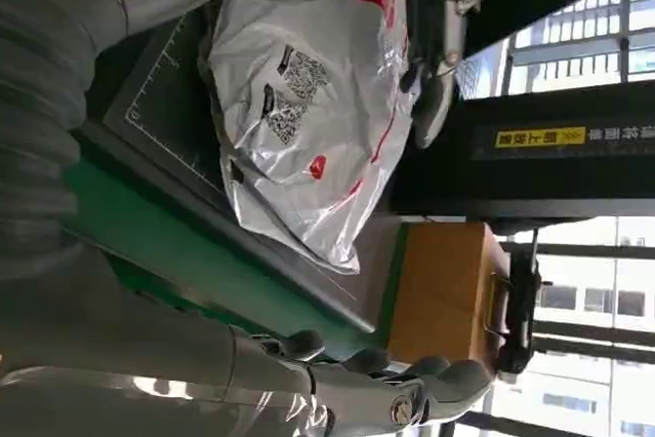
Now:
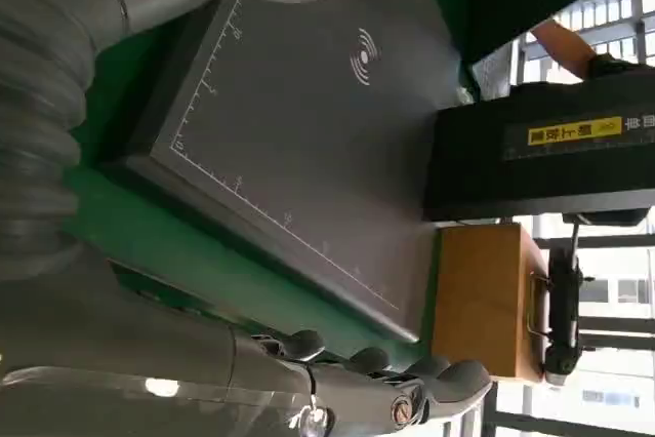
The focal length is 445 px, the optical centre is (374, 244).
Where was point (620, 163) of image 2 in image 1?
[581, 172]
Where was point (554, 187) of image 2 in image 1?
[518, 189]
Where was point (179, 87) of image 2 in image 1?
[140, 57]
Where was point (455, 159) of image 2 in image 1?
[426, 156]
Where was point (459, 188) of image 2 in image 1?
[427, 184]
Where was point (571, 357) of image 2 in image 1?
[523, 358]
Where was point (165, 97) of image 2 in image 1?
[124, 67]
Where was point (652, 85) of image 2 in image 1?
[618, 99]
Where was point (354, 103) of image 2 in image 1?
hidden
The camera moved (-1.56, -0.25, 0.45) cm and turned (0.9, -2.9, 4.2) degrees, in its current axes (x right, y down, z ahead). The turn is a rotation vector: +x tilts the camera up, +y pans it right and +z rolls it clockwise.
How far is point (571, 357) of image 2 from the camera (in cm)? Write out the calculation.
In image 1: (523, 358)
Lens distortion: small
Without the rotation = (523, 358) rotated by (-0.9, 2.9, -4.2) degrees = (558, 355)
Disparity in x = 558 - 571 = -13 px
Pixels from centre = 558 - 374 = 184 px
Depth = (focal length · move right - pixels from centre · move ahead) / disparity = (445 · (-1.56) - 184 · 0.45) / (-13) = (-694.2 - 82.8) / (-13) = -777 / (-13) = 59.8 cm
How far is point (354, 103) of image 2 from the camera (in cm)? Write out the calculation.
In image 1: hidden, so can't triangulate
Depth by eye ≈ 40.9 cm
